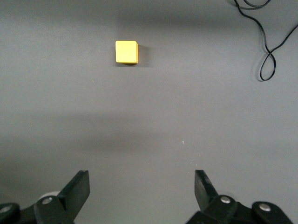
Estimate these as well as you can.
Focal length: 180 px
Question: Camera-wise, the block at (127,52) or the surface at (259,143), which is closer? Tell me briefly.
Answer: Looks like the block at (127,52).

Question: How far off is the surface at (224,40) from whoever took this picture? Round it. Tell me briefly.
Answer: Roughly 18 inches from the viewpoint.

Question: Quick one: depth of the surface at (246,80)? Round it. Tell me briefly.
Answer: I'd estimate 19 inches.

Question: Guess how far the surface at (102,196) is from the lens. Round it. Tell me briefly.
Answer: Approximately 23 inches.

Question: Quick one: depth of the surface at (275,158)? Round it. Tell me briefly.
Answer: I'd estimate 21 inches.

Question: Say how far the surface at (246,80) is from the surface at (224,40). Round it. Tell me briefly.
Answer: Roughly 5 inches in a straight line.

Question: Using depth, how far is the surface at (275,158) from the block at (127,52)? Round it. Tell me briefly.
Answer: Around 21 inches.

